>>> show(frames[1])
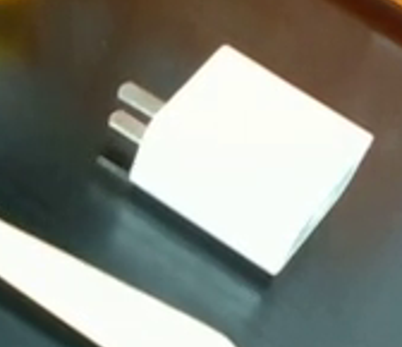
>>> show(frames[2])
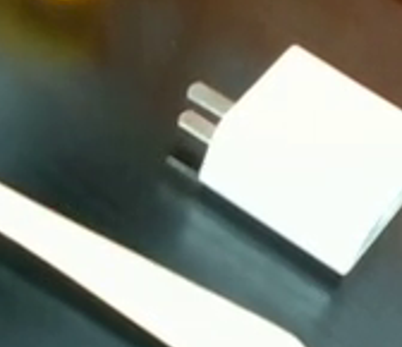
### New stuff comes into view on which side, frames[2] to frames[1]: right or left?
right

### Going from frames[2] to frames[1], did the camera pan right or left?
right

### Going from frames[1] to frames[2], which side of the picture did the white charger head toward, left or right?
right

